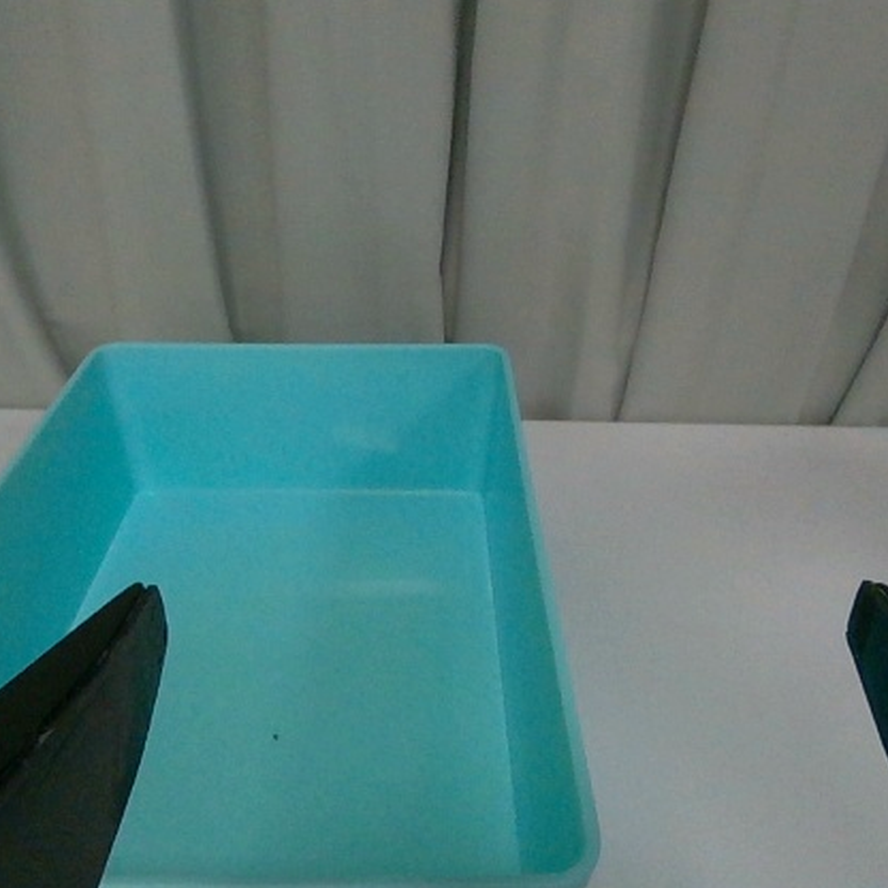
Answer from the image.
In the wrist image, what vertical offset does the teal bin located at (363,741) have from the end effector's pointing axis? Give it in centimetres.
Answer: Down 24.4 centimetres.
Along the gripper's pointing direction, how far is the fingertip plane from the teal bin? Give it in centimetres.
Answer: About 17.4 centimetres.
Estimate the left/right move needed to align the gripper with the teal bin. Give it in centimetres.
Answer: Left 3.2 centimetres.
